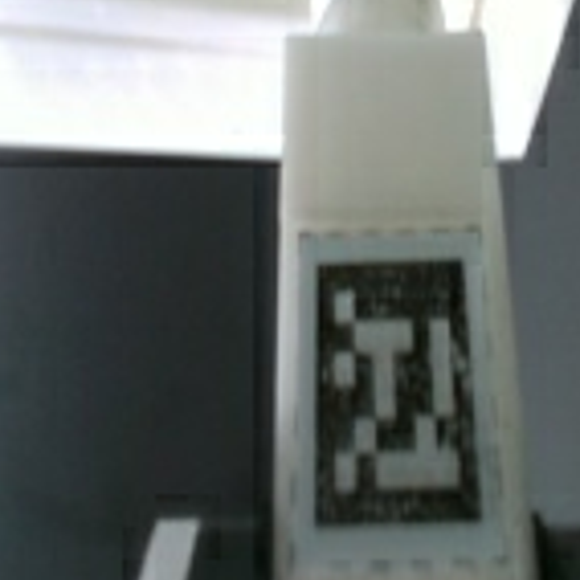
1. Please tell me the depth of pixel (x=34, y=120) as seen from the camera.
From where the picture was taken, pixel (x=34, y=120) is about 6.3 inches away.
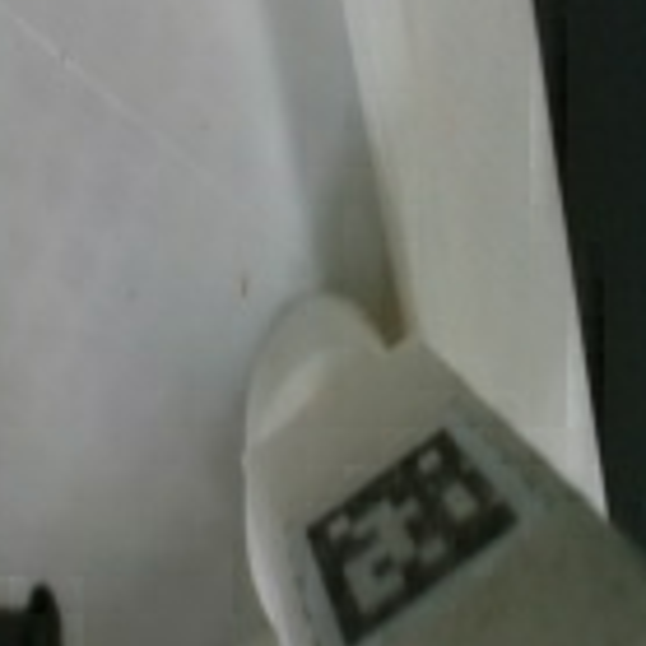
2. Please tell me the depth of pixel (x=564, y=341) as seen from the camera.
From where the picture was taken, pixel (x=564, y=341) is about 5.1 inches away.
